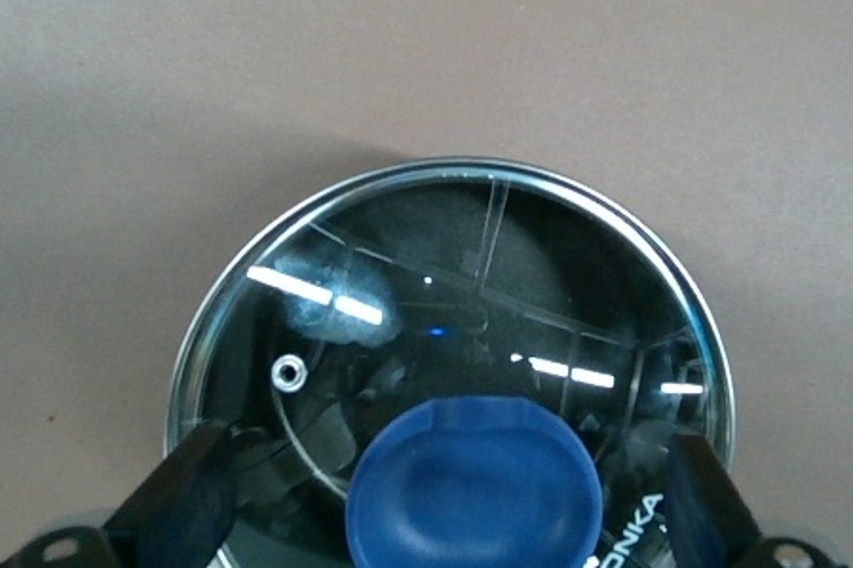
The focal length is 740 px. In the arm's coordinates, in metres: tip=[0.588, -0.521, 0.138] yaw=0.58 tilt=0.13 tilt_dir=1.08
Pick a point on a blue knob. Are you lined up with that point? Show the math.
Blue knob: pixel (473, 504)
Spot straight below the gripper: (449, 452)
Gap right in the picture ≈ 0.006 m
Gap up in the picture ≈ -0.014 m
Picture right, in the arm's axes = (cos(yaw), sin(yaw)) = (cos(0.58), sin(0.58)) = (0.836, 0.548)
Picture up, in the arm's axes = (-sin(yaw), cos(yaw)) = (-0.548, 0.836)
Move = gap right · picture right + gap up · picture up = 0.006 · (0.836, 0.548) + (-0.014) · (-0.548, 0.836) = (0.013, -0.008) m
New position = tip + move = (0.588, -0.521) + (0.013, -0.008) = (0.601, -0.529) m
Length of the move = √(0.013² + (-0.008)²) = 0.015 m
Lined up (within 0.02 m)? 0.015 < 0.02, so yes
